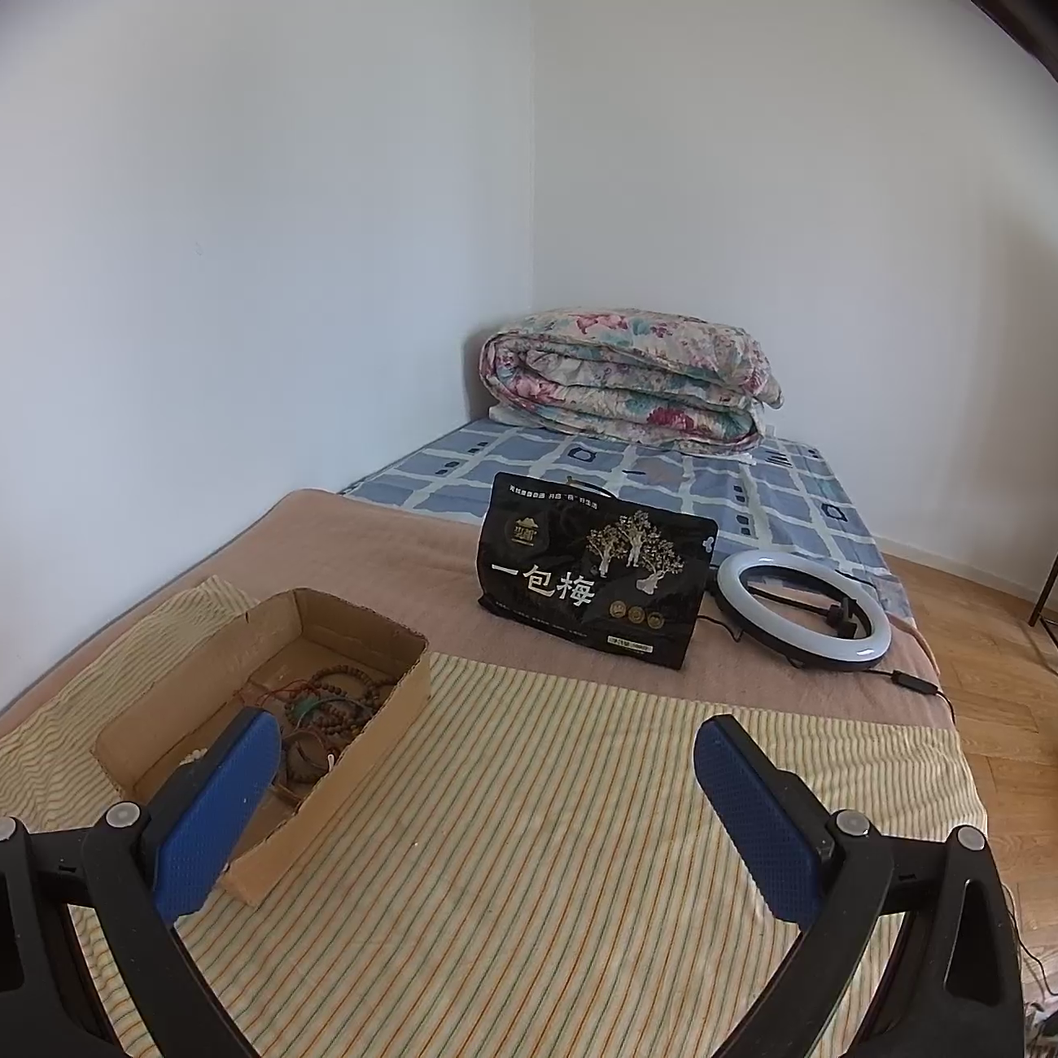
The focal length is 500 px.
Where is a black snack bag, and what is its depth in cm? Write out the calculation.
Position in the image: (598, 570)
Edges: (573, 640), (608, 496)
Apparent size = √((608 - 573)² + (640 - 496)²) = 148 px
Actual size ≈ 15.0 cm
Distance from the camera = focal length · actual size / apparent size = 500 · 15.0 / 148 = 50.7 cm
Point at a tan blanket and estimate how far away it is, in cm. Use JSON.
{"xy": [535, 880], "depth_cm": 28.4}
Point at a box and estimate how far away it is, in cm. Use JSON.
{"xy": [299, 633], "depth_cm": 48.8}
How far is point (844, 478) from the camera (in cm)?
135.8
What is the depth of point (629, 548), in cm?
46.4
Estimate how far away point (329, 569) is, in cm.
61.7
